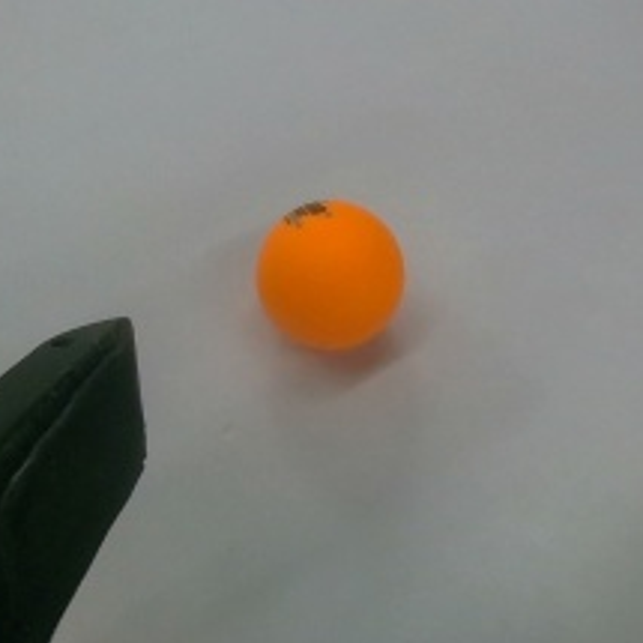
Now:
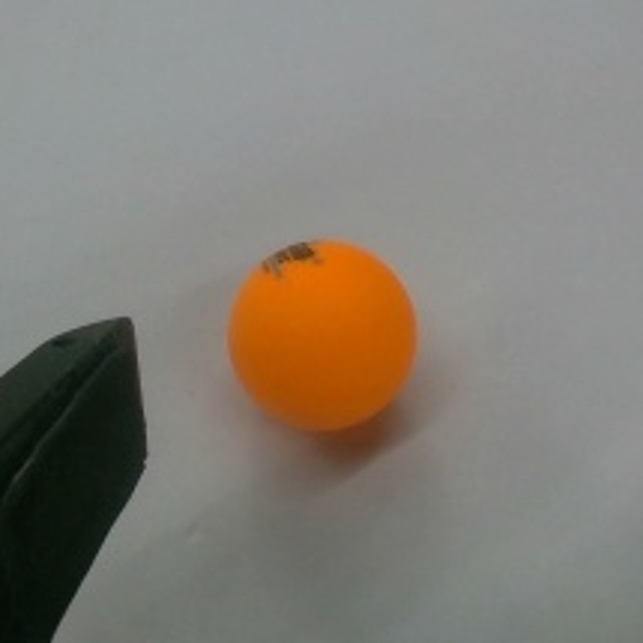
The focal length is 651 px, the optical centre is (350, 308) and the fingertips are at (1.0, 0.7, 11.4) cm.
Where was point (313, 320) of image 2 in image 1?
[326, 260]
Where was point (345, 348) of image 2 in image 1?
[350, 281]
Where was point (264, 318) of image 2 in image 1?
[285, 261]
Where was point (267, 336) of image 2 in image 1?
[287, 276]
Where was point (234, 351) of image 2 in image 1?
[260, 287]
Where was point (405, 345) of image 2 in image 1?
[395, 287]
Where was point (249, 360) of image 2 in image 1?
[272, 294]
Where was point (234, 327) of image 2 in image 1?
[261, 267]
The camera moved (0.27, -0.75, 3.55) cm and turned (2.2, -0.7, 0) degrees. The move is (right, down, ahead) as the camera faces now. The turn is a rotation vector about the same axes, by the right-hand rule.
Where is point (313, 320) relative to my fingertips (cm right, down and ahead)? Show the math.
Same point in image 1: (326, 260)
Lens distortion: small
Without the rotation = (326, 260) rotated by (-2.2, 0.7, 0) degrees = (334, 285)
Disparity in y = 285 - 320 = -35 px
Pixels from centre = 285 - 308 = -23 px
Depth = (focal length × move down - pixels from centre × move ahead) / disparity = (651 × (-0.75) - (-23) × 3.55) / (-35) = (-488.25 - (-81.65)) / (-35) = -406.6 / (-35) = 11.6 cm
Right of the camera = (x - centre x) × depth / focal length = (313 - 350) × 11.6 / 651 = -0.7 cm
Down from the camera = (y - centre y) × depth / focal length = (320 - 308) × 11.6 / 651 = 0.2 cm
From the fingertips = (right, down, depth) - fingertips = (-0.7, 0.2, 11.6) - (1.0, 0.7, 11.4) = (-1.7, -0.5, 0.2) cm
Between the fingers? yes
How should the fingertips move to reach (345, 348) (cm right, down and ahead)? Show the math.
Same point in image 1: (350, 281)
Lens distortion: small
Without the rotation = (350, 281) rotated by (-2.2, 0.7, 0) degrees = (358, 306)
Disparity in y = 306 - 348 = -42 px
Pixels from centre = 306 - 308 = -2 px
Depth = (focal length × move down - pixels from centre × move ahead) / disparity = (651 × (-0.75) - (-2) × 3.55) / (-42) = (-488.25 - (-7.1)) / (-42) = -481.15 / (-42) = 11.5 cm
Right of the camera = (x - centre x) × depth / focal length = (345 - 350) × 11.5 / 651 = -0.1 cm
Down from the camera = (y - centre y) × depth / focal length = (348 - 308) × 11.5 / 651 = 0.7 cm
From the fingertips = (right, down, depth) - fingertips = (-0.1, 0.7, 11.5) - (1.0, 0.7, 11.4) = (-1.1, 0.0, 0.1) cm
Between the fingers? yes
